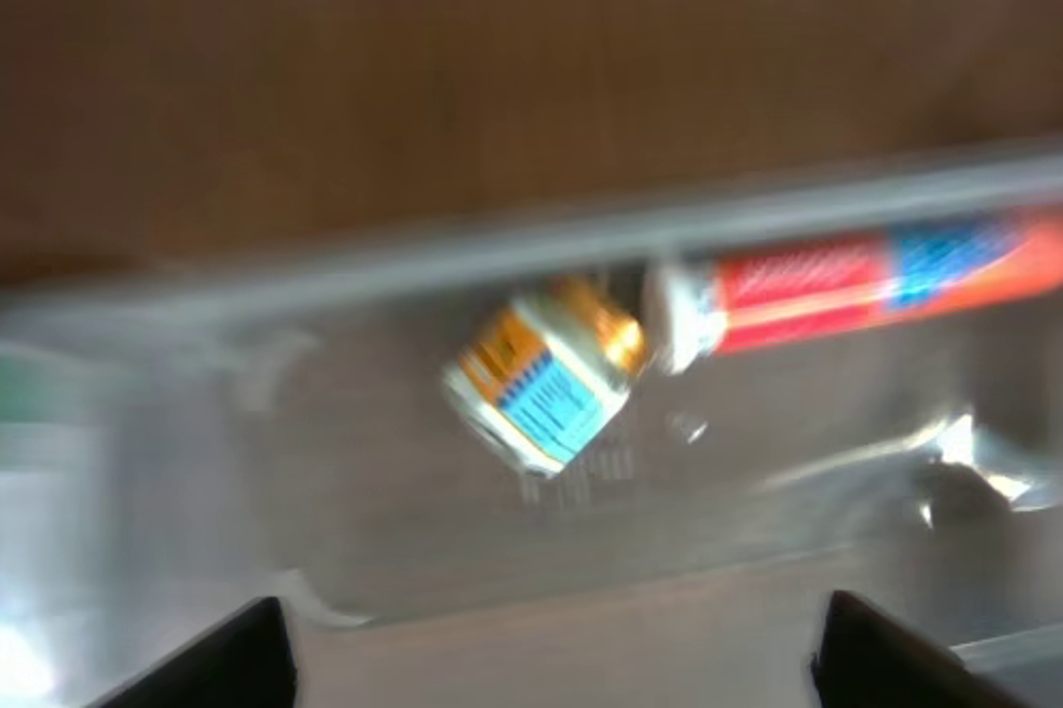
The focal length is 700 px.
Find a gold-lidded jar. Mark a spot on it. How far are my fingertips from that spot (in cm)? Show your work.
Where the fingertips would meet: pixel (557, 632), depth ≈ 9.5 cm
Gold-lidded jar: pixel (544, 375), depth ≈ 21.3 cm
Forward = object depth - fingertip depth = 21.3 - 9.5 = 11.8 cm
Right of the fingertips ≈ -0.5 cm
Down from the fingertips ≈ -3.7 cm
Straight-line distance = √(forward² + right² + down²) = √(11.8² + (-0.5)² + (-3.7)²) = 12.4 cm
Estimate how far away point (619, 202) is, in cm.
23.2
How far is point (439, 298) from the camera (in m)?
0.230
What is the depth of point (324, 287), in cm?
22.6
